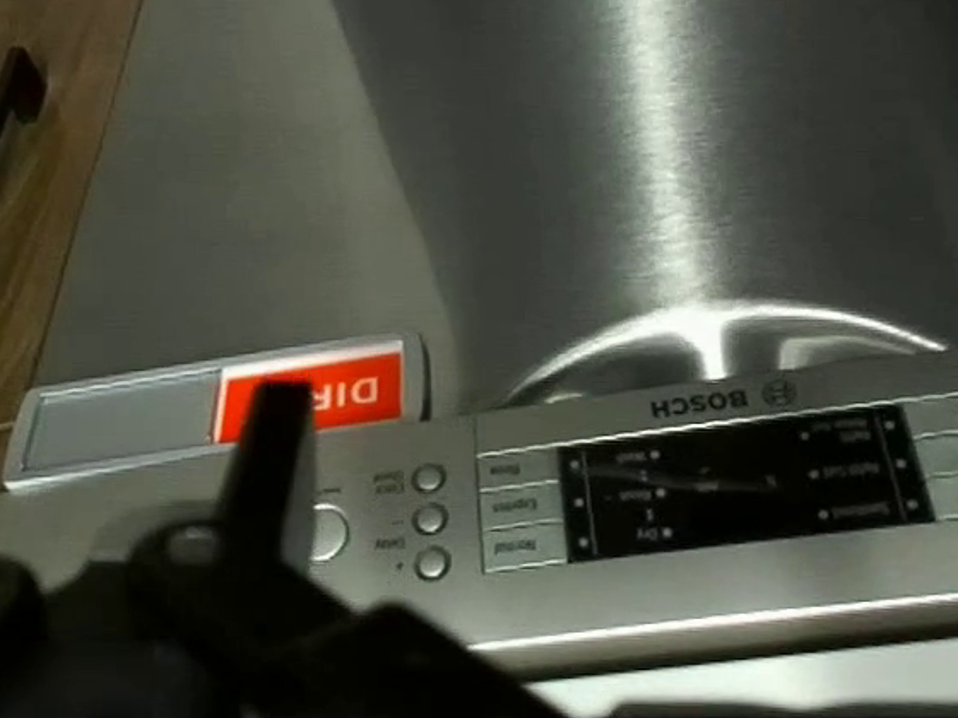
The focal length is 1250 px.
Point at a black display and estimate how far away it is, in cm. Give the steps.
Location: (803, 476)
Endpoints: (563, 504), (913, 462)
Size in pixels = √((913 - 563)² + (504 - 462)²) = 353 px
Real size ≈ 11.8 cm
Depth = focal length · real size / size in pixels = 1250 · 11.8 / 353 = 41.8 cm
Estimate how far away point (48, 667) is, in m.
0.108
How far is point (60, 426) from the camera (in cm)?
52.5
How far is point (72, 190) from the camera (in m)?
0.691
